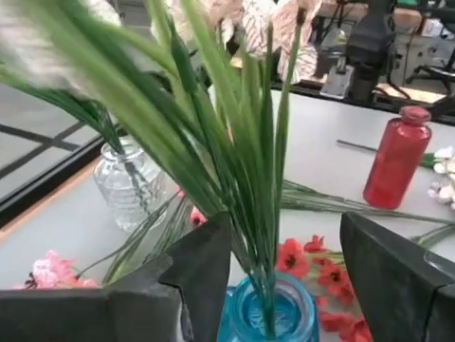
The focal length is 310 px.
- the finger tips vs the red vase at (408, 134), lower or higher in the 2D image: lower
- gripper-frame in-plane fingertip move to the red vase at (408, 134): right: 6.4 inches, then down: 0.9 inches
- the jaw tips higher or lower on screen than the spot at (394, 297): higher
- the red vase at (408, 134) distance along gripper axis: 10.0 inches
